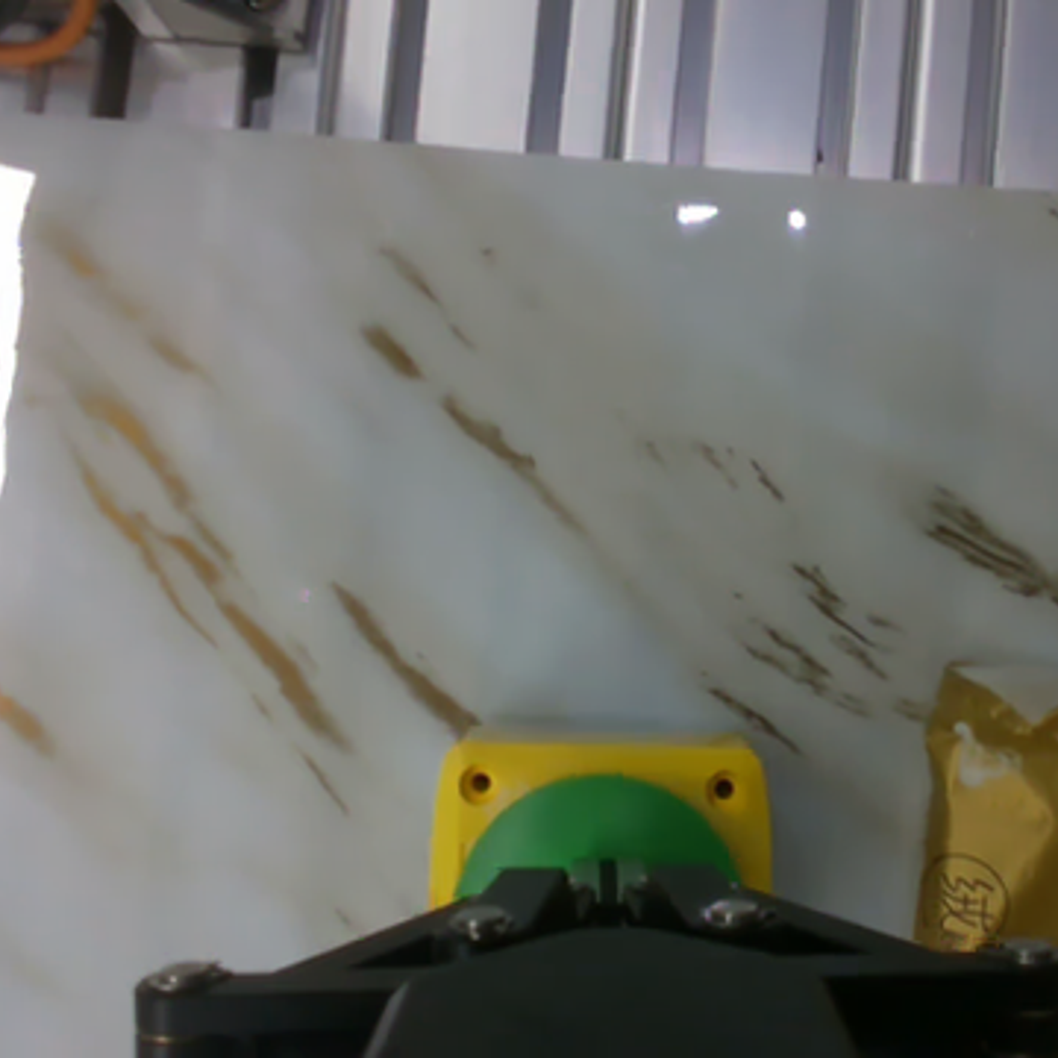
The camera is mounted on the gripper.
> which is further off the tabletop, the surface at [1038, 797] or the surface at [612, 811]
the surface at [612, 811]
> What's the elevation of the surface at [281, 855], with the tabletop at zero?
0 centimeters
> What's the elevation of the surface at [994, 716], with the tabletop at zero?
4 centimeters
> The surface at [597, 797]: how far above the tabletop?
10 centimeters
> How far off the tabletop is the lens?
36 centimeters
